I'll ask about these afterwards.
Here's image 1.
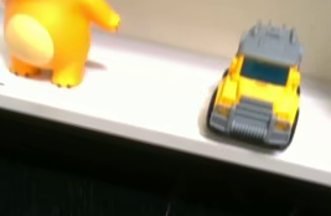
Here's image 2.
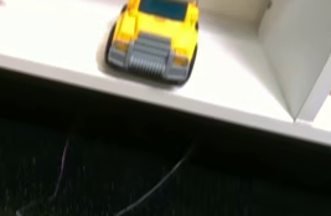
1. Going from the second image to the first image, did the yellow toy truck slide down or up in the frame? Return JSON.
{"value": "down"}
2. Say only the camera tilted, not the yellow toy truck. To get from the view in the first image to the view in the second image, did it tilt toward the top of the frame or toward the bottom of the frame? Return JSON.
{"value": "toward the bottom of the frame"}
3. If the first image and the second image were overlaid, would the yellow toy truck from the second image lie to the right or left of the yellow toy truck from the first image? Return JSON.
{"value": "left"}
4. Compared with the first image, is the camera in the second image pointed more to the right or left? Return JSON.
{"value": "right"}
